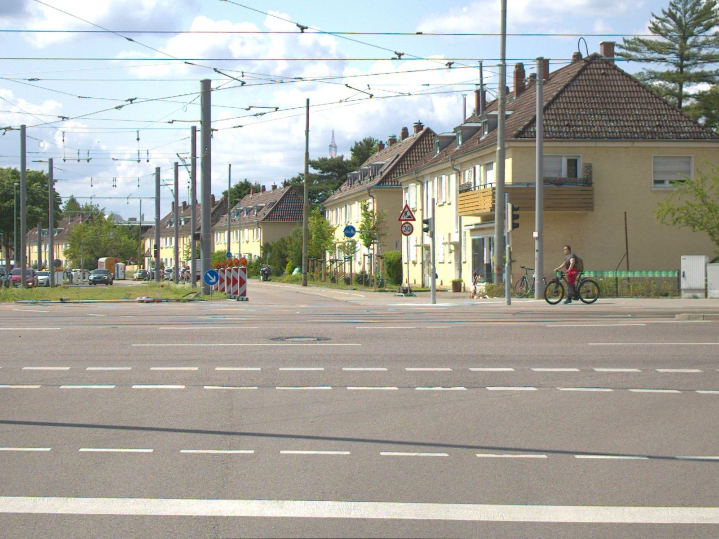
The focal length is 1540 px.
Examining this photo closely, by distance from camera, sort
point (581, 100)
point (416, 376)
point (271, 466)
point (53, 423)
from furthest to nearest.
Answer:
1. point (581, 100)
2. point (416, 376)
3. point (53, 423)
4. point (271, 466)

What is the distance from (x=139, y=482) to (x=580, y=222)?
5474 centimetres

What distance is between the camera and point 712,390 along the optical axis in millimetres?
15879

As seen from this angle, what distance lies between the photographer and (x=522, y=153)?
208ft

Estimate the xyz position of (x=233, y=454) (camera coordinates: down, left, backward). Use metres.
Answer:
(1.31, 0.89, -10.91)

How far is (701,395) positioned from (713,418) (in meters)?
1.82

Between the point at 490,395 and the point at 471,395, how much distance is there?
30cm

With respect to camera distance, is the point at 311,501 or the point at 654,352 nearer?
the point at 311,501

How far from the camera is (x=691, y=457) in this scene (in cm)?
1130

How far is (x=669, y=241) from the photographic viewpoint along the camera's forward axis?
209ft

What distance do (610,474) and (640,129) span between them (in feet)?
180

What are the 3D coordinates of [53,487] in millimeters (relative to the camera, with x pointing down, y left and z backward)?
(1330, 1879, -9420)

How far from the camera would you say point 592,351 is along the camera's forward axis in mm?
19332

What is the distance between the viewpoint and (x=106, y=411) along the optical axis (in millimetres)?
13290

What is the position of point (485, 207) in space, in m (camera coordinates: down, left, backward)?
(-2.63, -5.38, -65.66)

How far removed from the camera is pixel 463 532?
828cm

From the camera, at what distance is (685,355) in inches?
751

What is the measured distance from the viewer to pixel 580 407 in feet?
46.3

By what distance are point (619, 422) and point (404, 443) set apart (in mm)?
2398

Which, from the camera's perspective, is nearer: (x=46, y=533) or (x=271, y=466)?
(x=46, y=533)

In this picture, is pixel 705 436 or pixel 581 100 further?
pixel 581 100

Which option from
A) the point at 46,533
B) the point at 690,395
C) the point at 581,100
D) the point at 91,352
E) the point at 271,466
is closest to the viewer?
the point at 46,533

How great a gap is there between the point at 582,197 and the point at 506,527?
179 ft
